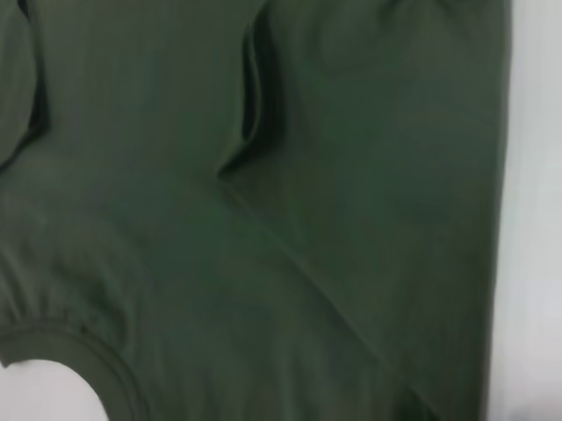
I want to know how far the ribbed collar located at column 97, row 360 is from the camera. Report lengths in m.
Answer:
around 0.33 metres
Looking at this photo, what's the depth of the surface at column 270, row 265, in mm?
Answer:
around 255 millimetres
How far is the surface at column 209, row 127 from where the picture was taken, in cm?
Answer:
around 29 centimetres
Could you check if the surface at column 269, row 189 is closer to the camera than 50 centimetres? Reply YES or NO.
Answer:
YES
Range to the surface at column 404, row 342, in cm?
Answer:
around 21 centimetres
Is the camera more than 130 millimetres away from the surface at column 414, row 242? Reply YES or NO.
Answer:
YES
